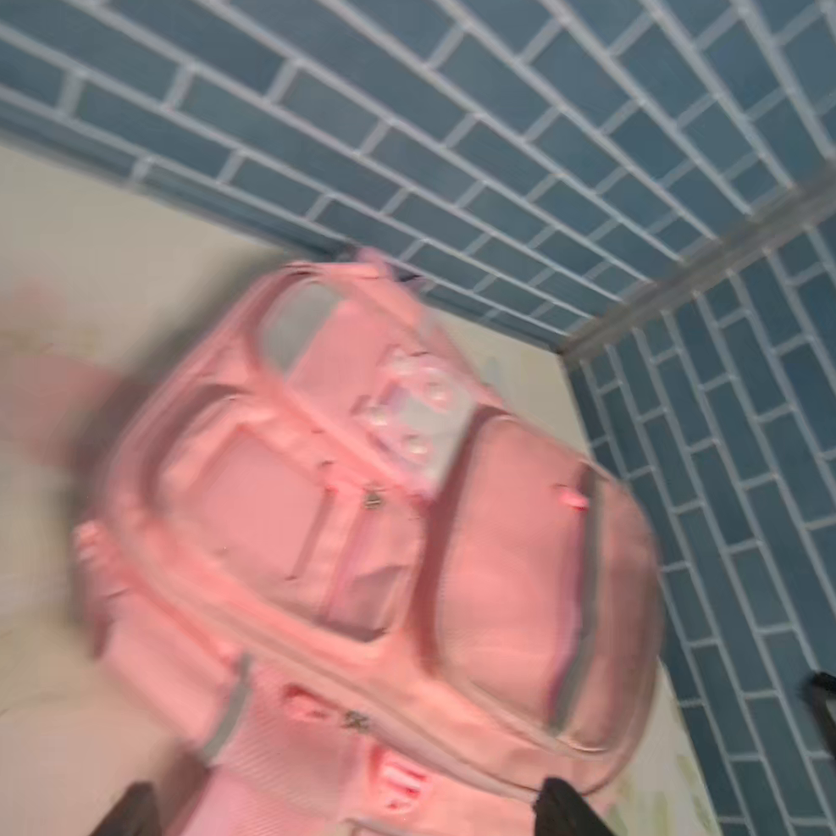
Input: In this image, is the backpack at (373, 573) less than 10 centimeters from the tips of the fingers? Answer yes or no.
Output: no
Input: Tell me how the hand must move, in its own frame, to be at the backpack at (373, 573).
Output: right: 1.7 centimeters / down: 12.8 centimeters / forward: 22.6 centimeters
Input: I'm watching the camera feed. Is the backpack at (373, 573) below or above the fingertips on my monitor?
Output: above
